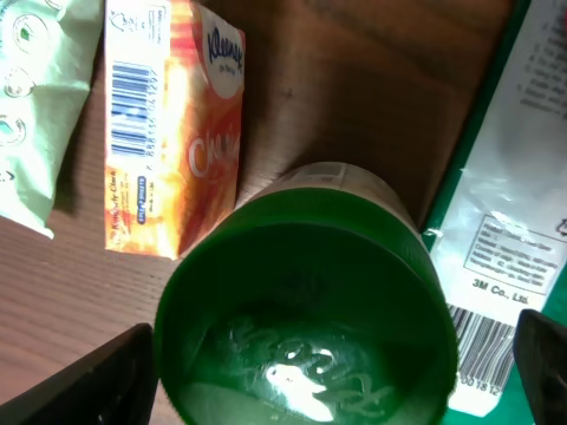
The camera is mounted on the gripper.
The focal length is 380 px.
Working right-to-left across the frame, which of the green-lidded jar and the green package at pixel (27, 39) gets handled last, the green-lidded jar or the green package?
the green package
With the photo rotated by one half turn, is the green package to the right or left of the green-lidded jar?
right
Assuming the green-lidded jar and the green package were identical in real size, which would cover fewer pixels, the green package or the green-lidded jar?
the green package
